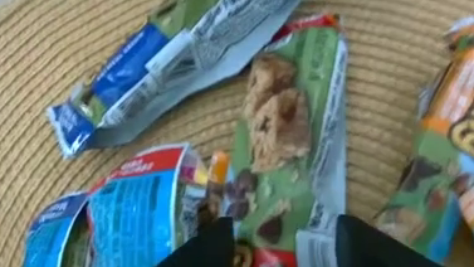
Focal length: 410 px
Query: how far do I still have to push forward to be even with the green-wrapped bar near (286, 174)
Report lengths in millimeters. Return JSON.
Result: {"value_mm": 19}
